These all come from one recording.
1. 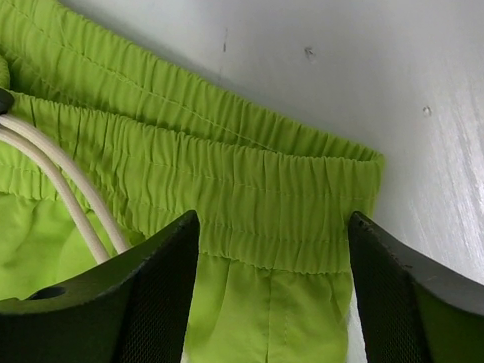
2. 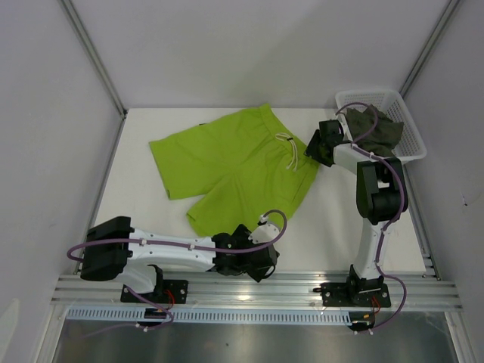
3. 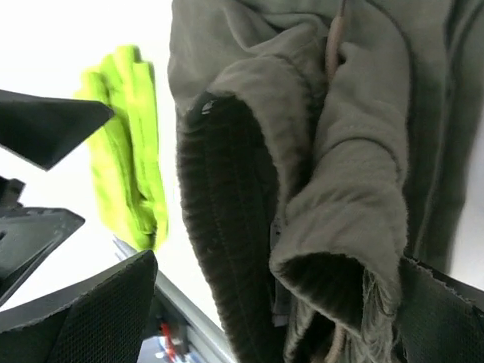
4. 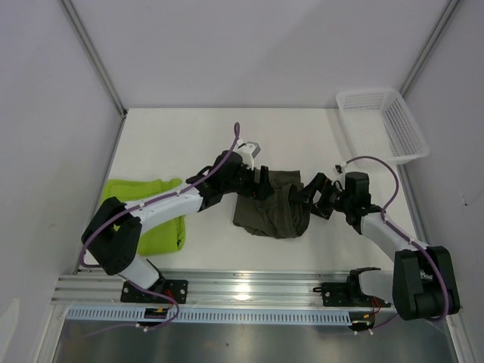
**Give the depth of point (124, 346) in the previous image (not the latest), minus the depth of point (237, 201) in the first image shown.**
-5.7 cm

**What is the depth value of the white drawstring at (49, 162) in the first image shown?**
17.8 cm

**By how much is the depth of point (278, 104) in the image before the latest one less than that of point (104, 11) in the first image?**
4.0 cm

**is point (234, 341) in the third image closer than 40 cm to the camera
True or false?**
true

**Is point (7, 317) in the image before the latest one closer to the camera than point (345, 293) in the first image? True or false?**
true

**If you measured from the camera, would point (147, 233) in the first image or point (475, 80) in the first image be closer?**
point (475, 80) in the first image

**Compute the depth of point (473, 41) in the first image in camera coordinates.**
13.5 cm

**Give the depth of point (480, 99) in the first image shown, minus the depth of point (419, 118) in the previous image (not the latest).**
-4.1 cm

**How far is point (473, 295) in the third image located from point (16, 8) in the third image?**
84.9 cm

